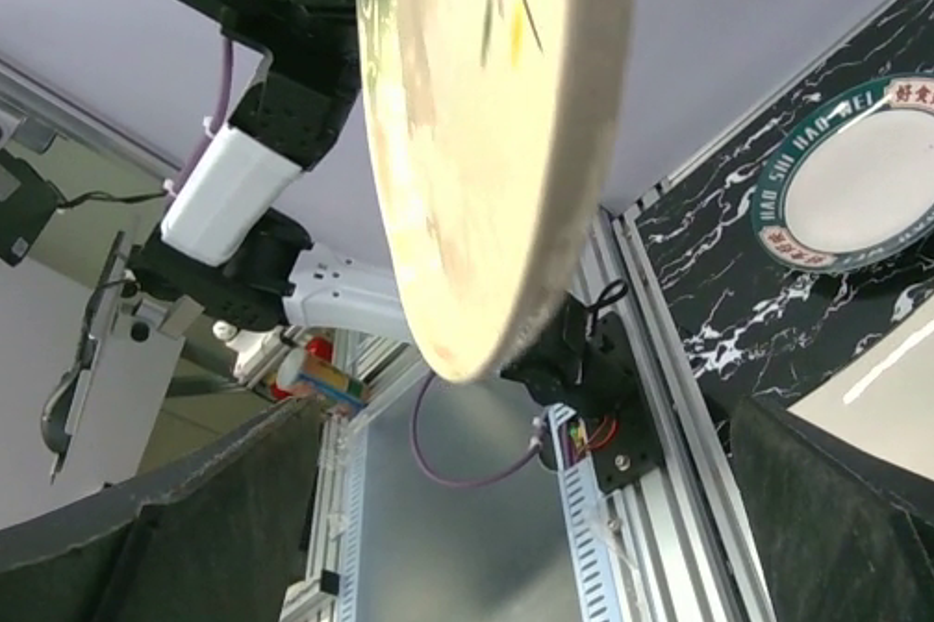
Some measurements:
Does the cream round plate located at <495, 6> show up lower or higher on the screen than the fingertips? Higher.
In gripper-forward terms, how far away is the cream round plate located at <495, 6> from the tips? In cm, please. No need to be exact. 5 centimeters.
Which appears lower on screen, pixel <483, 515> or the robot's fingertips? Pixel <483, 515>.
